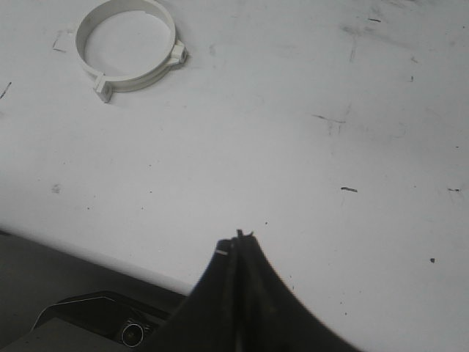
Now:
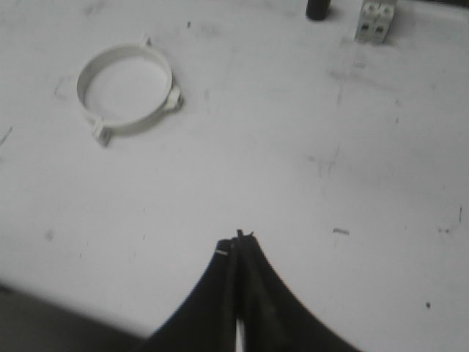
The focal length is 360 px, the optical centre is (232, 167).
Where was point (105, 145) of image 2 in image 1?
[108, 101]
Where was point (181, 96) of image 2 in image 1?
[185, 51]
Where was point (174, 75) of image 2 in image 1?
[177, 29]
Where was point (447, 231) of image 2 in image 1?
[457, 190]
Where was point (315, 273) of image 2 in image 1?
[321, 232]
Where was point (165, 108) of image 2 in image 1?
[169, 63]
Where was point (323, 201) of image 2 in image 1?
[331, 160]
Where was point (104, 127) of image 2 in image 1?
[106, 82]
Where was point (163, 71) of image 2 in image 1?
[166, 25]
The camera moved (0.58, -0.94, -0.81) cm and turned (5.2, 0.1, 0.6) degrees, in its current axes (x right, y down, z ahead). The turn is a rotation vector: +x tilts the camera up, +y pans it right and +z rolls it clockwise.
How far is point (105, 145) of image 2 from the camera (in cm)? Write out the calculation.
Match in image 1: (108, 101)
Lens distortion: small
Without the rotation = (108, 101) rotated by (-5.2, -0.1, -0.6) degrees = (108, 136)
Shift in y = 136 - 145 = -9 px, too small to triangulate
Depth ≈ 41.8 cm
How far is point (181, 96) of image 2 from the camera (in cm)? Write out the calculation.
Match in image 1: (185, 51)
Lens distortion: small
Without the rotation = (185, 51) rotated by (-5.2, -0.1, -0.6) degrees = (185, 87)
Shift in y = 87 - 96 = -9 px, too small to triangulate
Depth ≈ 44.4 cm
